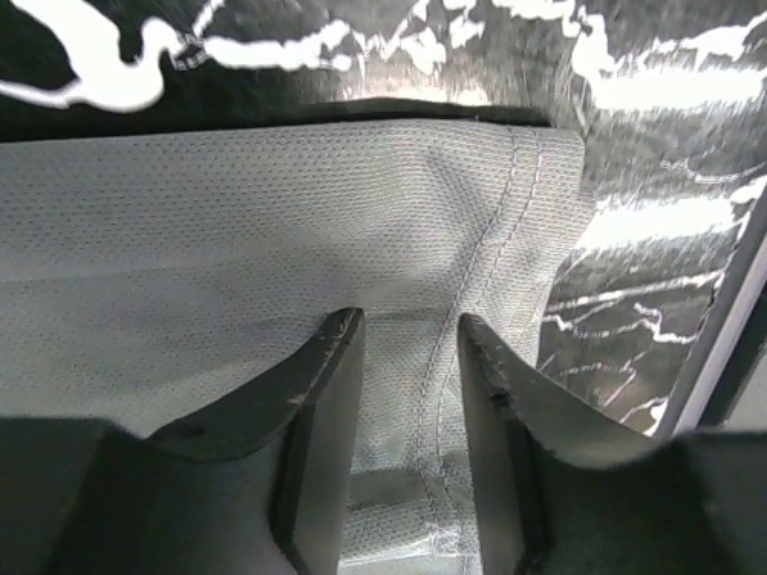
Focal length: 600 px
### The grey cloth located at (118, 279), relative to the gripper: left side or right side?
left

### What's the camera's distance to the grey cloth in meters?
0.123

